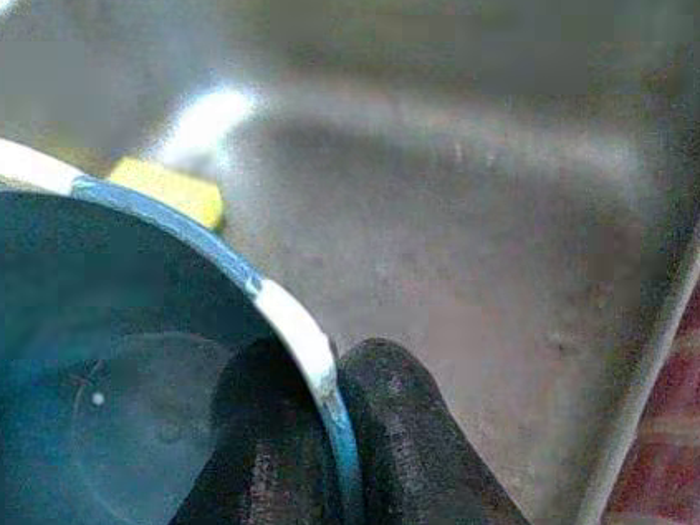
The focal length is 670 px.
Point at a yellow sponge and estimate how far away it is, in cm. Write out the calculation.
Pixel: (194, 196)
Edge pixels: (119, 162), (222, 211)
Size in the image = √((222 − 119)² + (211 − 162)²) = 114 px
True size ≈ 7.0 cm
Depth = focal length × true size ÷ size in the image = 670 × 7.0 ÷ 114 = 41.1 cm
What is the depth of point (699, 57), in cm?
28.8
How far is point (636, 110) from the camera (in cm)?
32.7
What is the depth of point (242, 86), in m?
0.429
